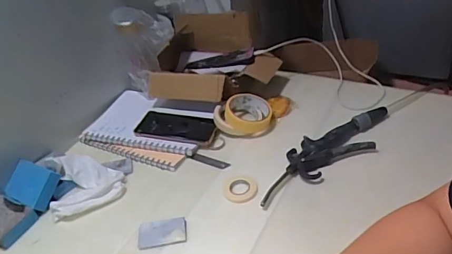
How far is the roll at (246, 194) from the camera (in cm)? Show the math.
Edges: (222, 189), (257, 189)
Physical size ≈ 5.7 cm
Size in the image = 257 - 222 = 35 px
Focal length ≈ 420 px
Distance from the camera = focal length · physical size / size in the image = 420 · 5.7 / 35 = 68.4 cm
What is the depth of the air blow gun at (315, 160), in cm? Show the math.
Edges: (260, 206), (387, 109)
Physical size ≈ 27.5 cm
Size in the image = √((387 - 260)² + (206 - 109)²) = 160 px
Distance from the camera = focal length · physical size / size in the image = 420 · 27.5 / 160 = 72.2 cm
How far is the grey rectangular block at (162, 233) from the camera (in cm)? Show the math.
Edges: (138, 237), (186, 229)
Physical size ≈ 7.5 cm
Size in the image = √((186 - 138)² + (237 - 229)²) = 49 px
Distance from the camera = focal length · physical size / size in the image = 420 · 7.5 / 49 = 64.3 cm
